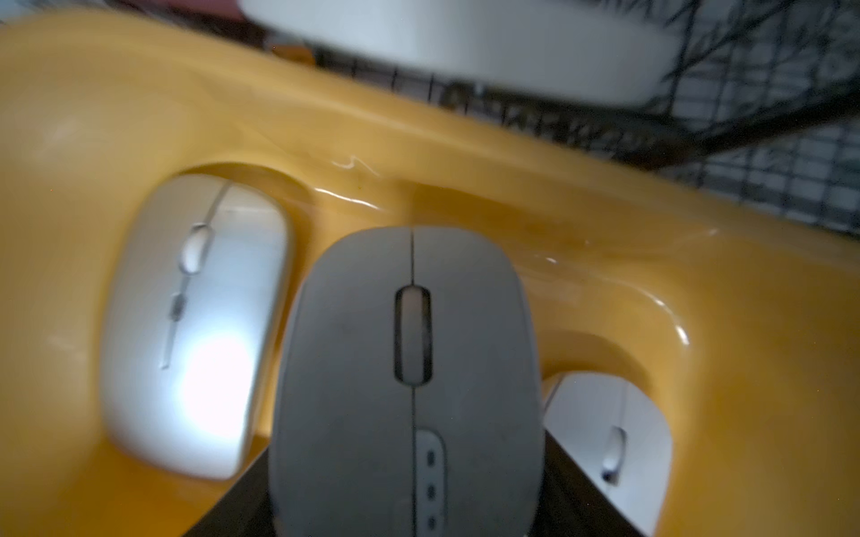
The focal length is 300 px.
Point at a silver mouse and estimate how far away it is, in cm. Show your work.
Location: (196, 326)
Edge pixels: (157, 466), (223, 179)
Span in the image = sqrt((223 - 157)^2 + (466 - 179)^2) = 294 px
Real span: about 10.2 cm
Depth = focal length * real span / span in the image = 300 * 10.2 / 294 = 10.4 cm
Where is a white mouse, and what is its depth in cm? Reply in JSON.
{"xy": [610, 441], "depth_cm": 11.0}
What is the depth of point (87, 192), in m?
0.085
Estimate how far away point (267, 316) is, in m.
0.102
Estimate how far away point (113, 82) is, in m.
0.066
